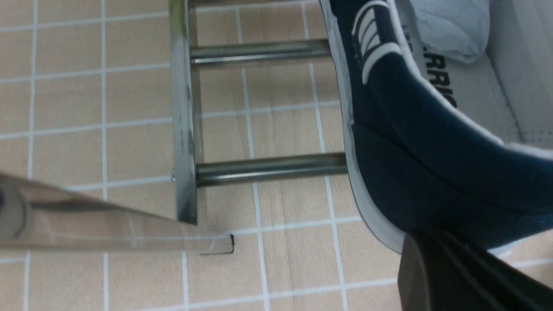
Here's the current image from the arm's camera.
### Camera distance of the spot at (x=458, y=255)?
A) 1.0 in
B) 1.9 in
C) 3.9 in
C)

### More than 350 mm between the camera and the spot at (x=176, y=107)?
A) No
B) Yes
A)

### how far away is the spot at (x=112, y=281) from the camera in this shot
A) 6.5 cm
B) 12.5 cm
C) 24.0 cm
C)

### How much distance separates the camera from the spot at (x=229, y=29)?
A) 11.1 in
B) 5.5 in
A)

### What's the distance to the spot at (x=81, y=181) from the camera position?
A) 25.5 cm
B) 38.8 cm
A)

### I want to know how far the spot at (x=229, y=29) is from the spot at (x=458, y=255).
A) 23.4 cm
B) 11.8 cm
A)

